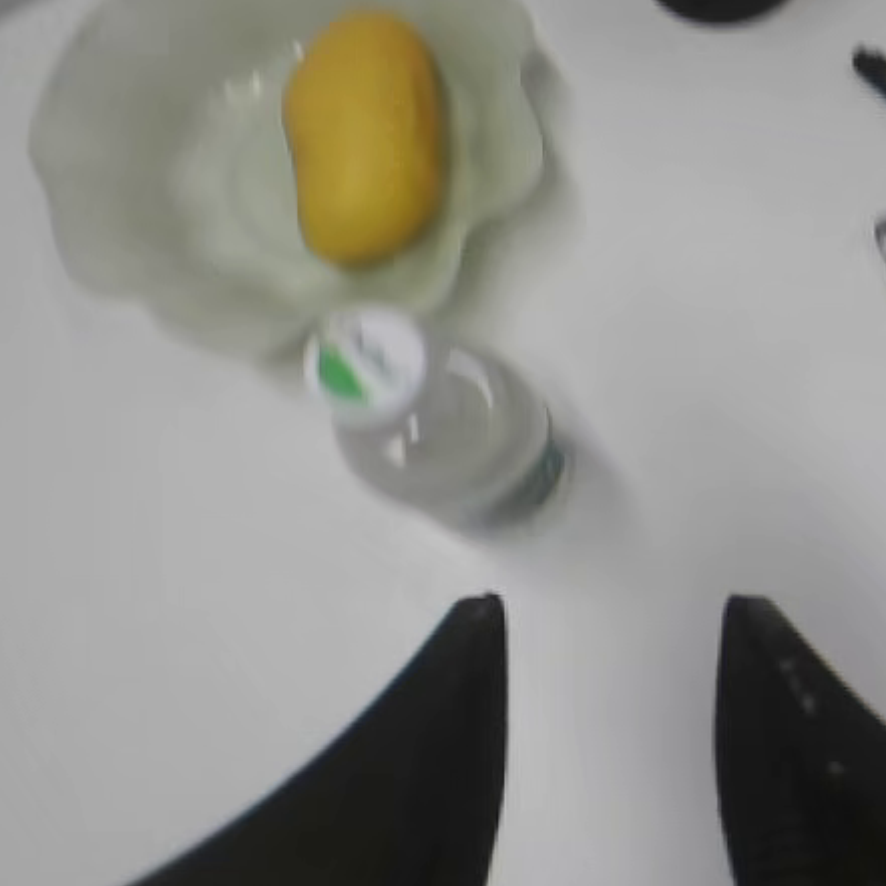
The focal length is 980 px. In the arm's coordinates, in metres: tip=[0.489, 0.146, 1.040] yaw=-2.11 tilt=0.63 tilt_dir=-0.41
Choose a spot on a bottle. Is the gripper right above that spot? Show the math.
Bottle: at (440, 428)
Where the gripper would land: (658, 676)
Offset right in the image ≈ -0.055 m
Offset up in the image ≈ 0.065 m
Image right, in the arm's axes = (cos(yaw), sin(yaw)) = (cos(-2.11), sin(-2.11)) = (-0.513, -0.858)
Image up, in the arm's axes = (-sin(yaw), cos(yaw)) = (0.858, -0.513)
Move = offset right * image right + offset up * image up = -0.055 * (-0.513, -0.858) + 0.065 * (0.858, -0.513) = (0.084, 0.014) m
Goal = tip + move = (0.489, 0.146) + (0.084, 0.014) = (0.573, 0.160) m
Distance to move = sqrt(0.084^2 + 0.014^2) = 0.085 m
Lined up (within 0.02 m)? 0.085 >= 0.02, so no
